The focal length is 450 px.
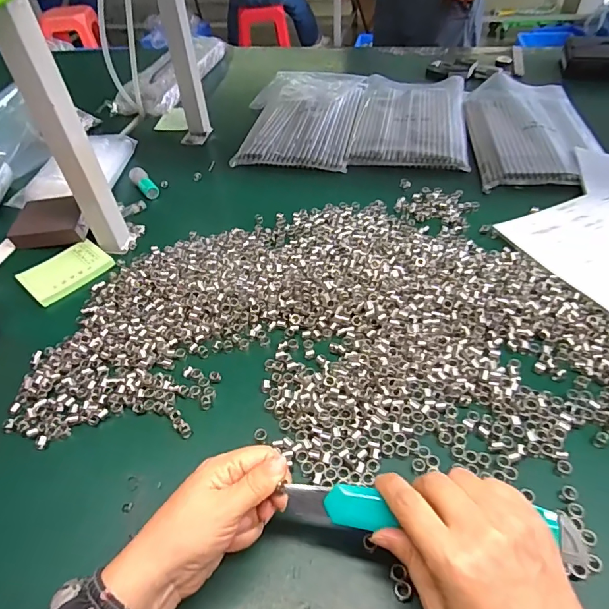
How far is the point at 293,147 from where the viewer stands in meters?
0.725

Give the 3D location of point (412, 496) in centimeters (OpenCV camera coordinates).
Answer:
(6.2, 10.9, 25.4)

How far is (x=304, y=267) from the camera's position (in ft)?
1.707

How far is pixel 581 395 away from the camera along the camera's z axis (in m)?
0.391

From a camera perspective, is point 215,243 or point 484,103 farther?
point 484,103

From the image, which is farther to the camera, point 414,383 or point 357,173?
point 357,173

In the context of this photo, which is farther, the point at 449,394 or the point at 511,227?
the point at 511,227

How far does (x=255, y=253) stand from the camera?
1.792ft

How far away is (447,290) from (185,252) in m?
0.310

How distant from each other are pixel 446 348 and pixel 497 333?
5.7 centimetres

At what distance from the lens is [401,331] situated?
0.439 meters

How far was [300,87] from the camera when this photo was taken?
0.860 meters

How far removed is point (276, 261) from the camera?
52.9 centimetres

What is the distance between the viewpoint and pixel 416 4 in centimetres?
138.3

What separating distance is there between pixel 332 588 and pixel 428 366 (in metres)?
0.200

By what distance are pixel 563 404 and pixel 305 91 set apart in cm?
71.0

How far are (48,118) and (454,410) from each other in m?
0.483

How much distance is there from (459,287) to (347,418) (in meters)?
0.188

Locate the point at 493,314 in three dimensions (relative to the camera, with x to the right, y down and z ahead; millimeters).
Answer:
(191, 10, 452)

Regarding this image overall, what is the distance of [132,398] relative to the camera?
41.5 centimetres

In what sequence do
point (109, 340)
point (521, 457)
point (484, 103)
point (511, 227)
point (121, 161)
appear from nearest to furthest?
point (521, 457), point (109, 340), point (511, 227), point (121, 161), point (484, 103)

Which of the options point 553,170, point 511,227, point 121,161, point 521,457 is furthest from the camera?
point 121,161

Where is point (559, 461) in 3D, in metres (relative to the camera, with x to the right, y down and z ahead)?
(0.200, 0.123, 0.351)
